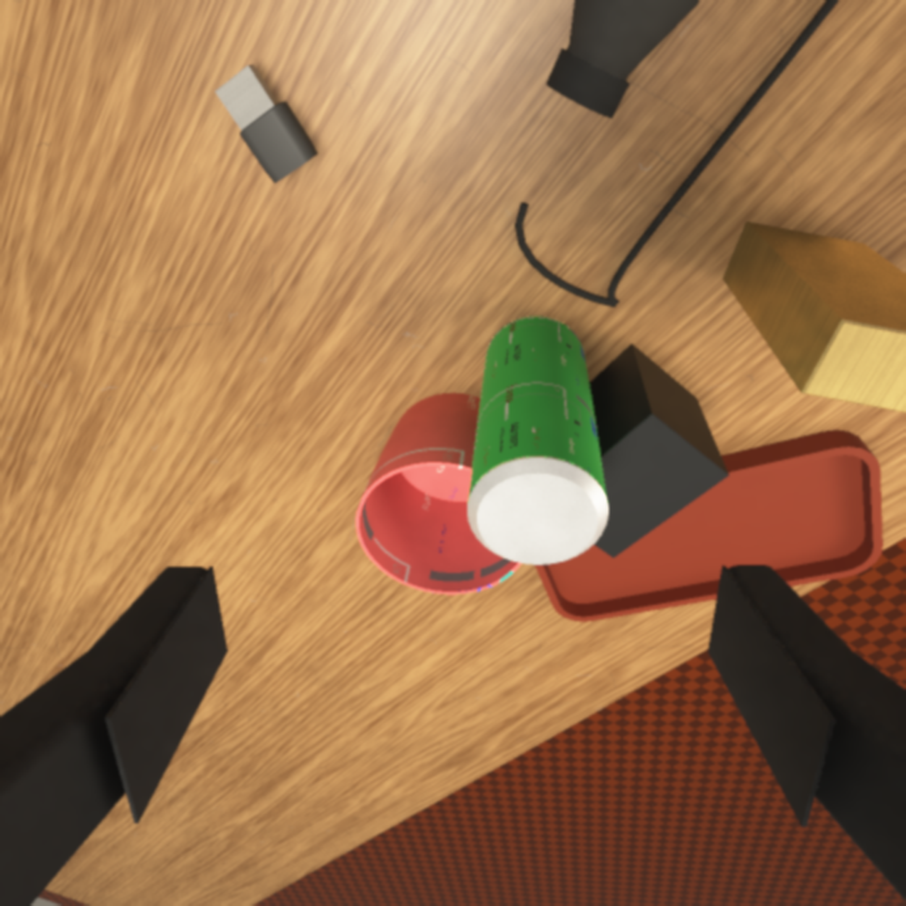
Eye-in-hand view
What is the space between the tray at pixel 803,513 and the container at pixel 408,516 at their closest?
2.2 cm.

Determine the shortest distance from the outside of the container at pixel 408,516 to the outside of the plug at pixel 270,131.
13.3 cm.

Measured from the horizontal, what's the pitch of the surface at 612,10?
26 degrees.

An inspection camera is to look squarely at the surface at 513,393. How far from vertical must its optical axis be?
90 degrees.

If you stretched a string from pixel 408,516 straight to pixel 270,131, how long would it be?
21.4 cm.

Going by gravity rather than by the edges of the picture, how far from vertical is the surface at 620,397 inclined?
0 degrees.

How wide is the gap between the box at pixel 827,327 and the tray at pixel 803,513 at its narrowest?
7.9 cm.

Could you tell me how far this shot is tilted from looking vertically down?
36 degrees.

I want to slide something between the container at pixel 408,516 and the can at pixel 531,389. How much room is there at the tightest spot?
0.5 cm.

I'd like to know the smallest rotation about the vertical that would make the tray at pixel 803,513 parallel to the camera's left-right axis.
22 degrees.

